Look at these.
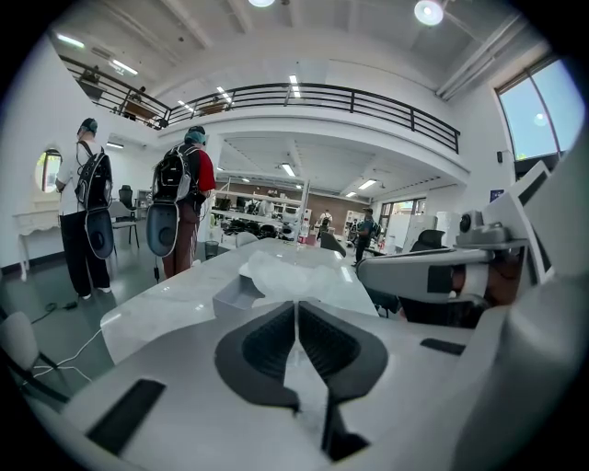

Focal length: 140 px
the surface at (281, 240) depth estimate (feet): 3.8
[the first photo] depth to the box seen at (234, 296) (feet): 1.1
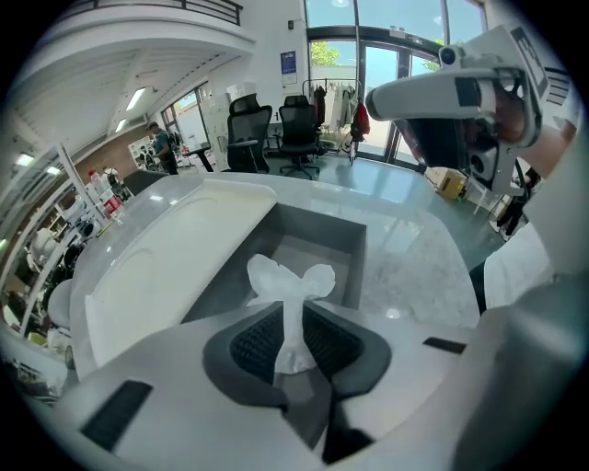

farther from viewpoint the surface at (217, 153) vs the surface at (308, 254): surface at (217, 153)
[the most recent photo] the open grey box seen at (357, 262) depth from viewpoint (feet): 0.4
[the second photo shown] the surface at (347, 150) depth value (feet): 8.4
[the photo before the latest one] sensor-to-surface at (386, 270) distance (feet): 0.3
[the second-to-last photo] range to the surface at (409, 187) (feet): 12.1
